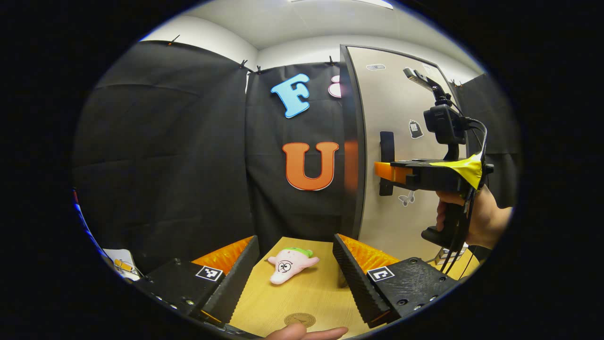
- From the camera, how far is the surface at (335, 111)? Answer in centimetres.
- approx. 76.5 centimetres
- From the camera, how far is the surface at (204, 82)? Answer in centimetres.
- approx. 53.7 centimetres
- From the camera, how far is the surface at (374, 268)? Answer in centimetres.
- approx. 7.2 centimetres
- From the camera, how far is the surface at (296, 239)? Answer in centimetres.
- approx. 78.1 centimetres
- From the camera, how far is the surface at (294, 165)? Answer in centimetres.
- approx. 81.6 centimetres
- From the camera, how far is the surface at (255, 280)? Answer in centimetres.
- approx. 43.0 centimetres
